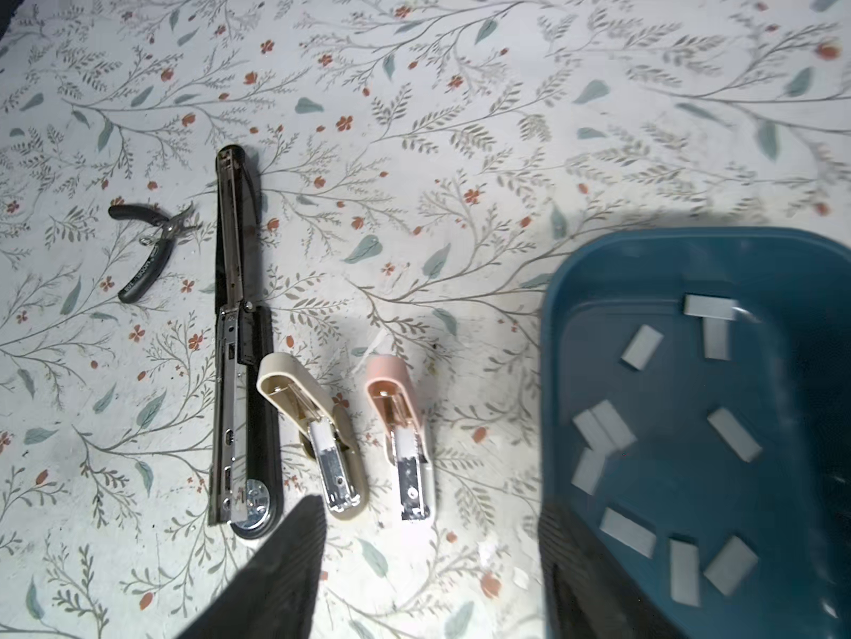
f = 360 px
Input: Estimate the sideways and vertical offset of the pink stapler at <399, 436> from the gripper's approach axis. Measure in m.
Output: Left by 0.019 m, down by 0.076 m
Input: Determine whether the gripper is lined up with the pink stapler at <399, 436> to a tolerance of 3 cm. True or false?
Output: False
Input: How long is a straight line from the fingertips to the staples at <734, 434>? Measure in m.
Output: About 0.212 m
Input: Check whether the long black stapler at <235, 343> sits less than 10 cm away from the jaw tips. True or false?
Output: False
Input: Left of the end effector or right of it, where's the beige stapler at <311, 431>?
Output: Left
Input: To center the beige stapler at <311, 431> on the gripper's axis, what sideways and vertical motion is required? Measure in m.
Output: Left by 0.077 m, down by 0.083 m
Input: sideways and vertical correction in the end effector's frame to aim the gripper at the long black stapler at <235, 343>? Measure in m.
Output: Left by 0.136 m, down by 0.046 m
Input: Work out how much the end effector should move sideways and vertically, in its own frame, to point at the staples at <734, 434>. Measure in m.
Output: Right by 0.178 m, down by 0.067 m
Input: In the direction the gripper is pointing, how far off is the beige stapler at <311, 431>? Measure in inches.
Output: About 4.5 in
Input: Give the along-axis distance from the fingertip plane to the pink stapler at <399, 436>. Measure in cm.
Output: About 10.2 cm
